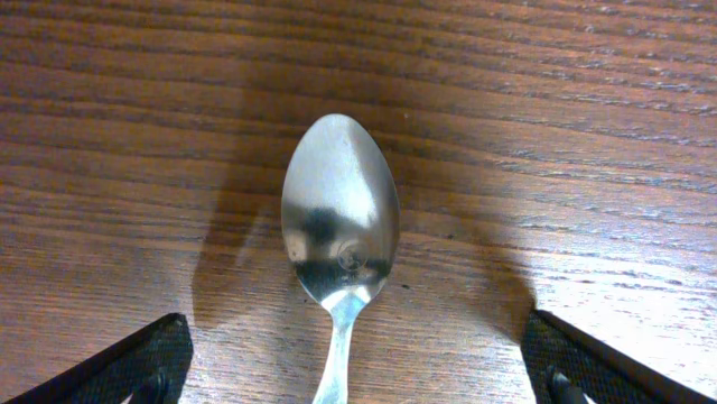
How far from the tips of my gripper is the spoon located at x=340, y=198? It measures 0.040 metres.
